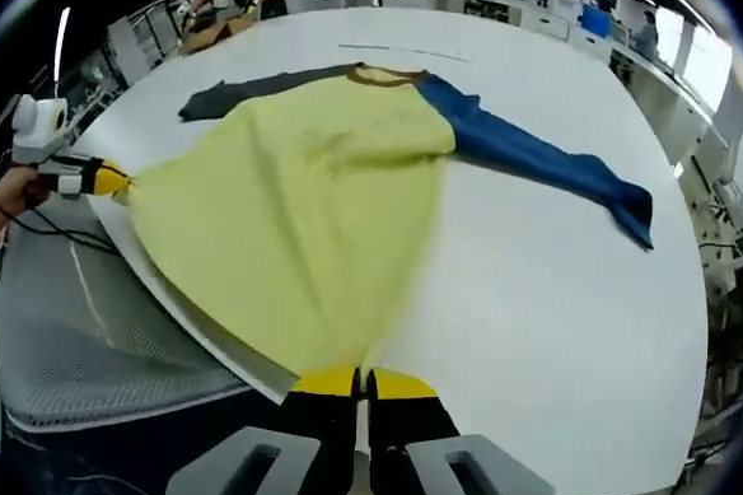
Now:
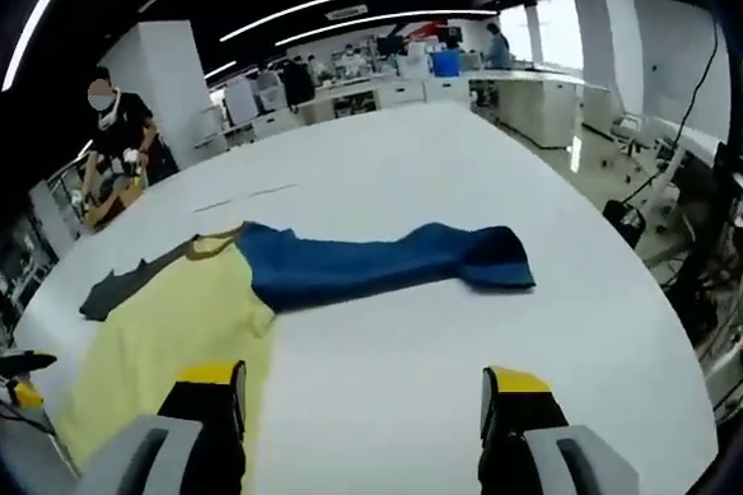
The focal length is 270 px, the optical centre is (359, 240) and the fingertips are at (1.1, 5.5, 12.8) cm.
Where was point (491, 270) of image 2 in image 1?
[631, 218]
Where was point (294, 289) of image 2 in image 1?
[482, 146]
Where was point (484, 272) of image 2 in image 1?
[626, 217]
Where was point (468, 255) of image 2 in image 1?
[620, 197]
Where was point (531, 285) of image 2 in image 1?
[650, 247]
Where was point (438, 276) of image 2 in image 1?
[597, 199]
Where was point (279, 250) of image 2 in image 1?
[465, 109]
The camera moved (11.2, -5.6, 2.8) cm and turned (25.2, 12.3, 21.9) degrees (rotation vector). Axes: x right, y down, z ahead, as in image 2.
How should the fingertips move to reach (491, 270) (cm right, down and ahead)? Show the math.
Same point in image 1: (631, 218)
Lens distortion: too large to triangulate
Estimated depth ≈ 20.6 cm
Right of the camera ≈ 11.1 cm
Down from the camera ≈ 2.5 cm
From the fingertips = (right, down, depth) - fingertips = (11.1, 2.5, 20.6) - (1.1, 5.5, 12.8) = (10.0, -3.0, 7.8) cm
Would the fingertips close on that exact spot? no
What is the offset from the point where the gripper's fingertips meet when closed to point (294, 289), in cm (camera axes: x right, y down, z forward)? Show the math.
Same point in image 1: (482, 146)
Lens distortion: too large to triangulate
Estimated depth ≈ 23.2 cm
Right of the camera = (x - centre x) · depth / focal length = (294 - 359) · 23.2 / 270 = -5.6 cm
Down from the camera = (y - centre y) · depth / focal length = (289 - 240) · 23.2 / 270 = 4.2 cm
From the fingertips = (right, down, depth) - fingertips = (-5.6, 4.2, 23.2) - (1.1, 5.5, 12.8) = (-6.7, -1.3, 10.4) cm
Would the fingertips close on that exact spot? no
